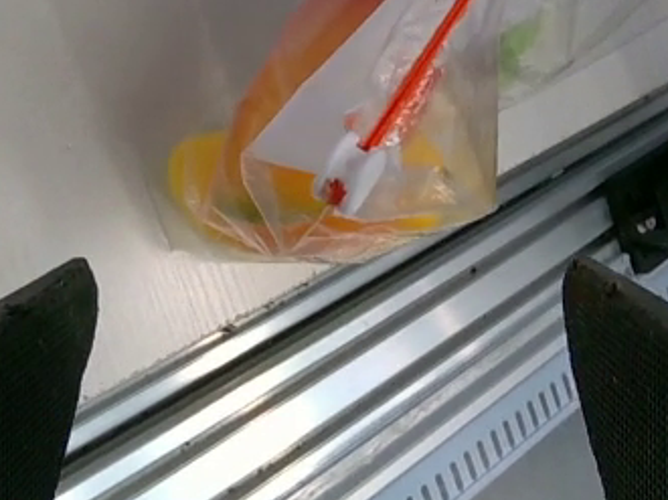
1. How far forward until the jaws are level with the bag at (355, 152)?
approximately 6.8 centimeters
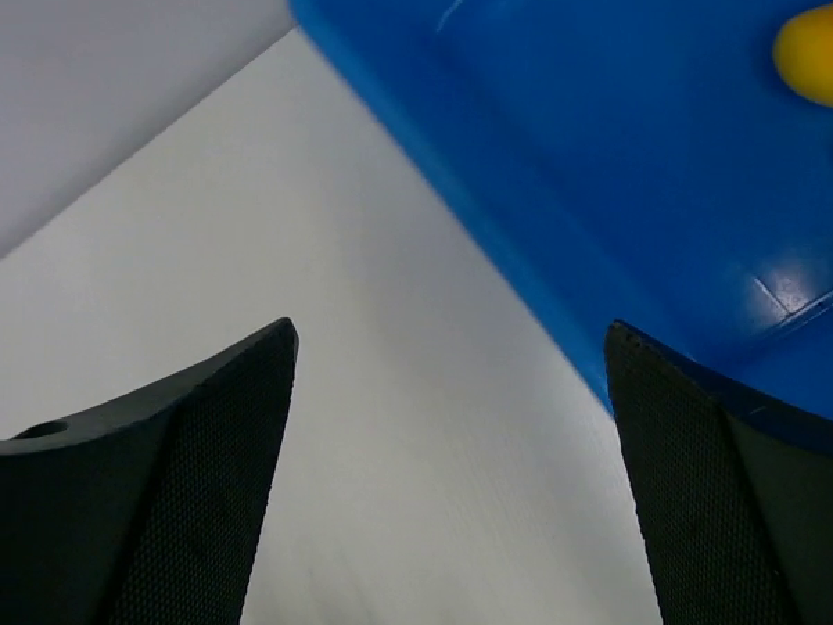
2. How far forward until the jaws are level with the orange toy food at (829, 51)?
approximately 20.0 centimeters
